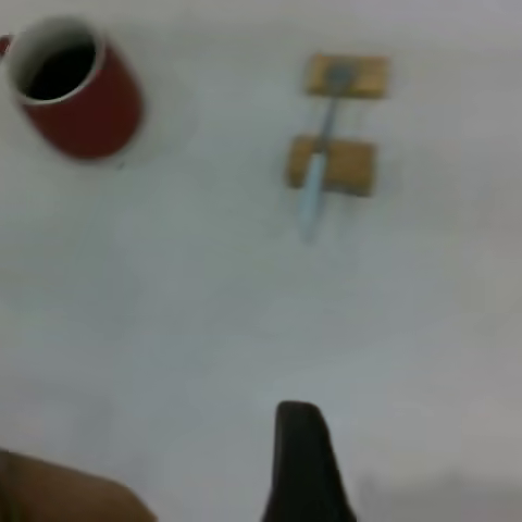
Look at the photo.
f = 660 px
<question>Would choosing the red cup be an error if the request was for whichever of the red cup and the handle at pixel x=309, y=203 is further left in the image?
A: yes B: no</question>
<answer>B: no</answer>
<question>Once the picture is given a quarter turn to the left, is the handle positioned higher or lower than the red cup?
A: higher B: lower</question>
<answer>A: higher</answer>
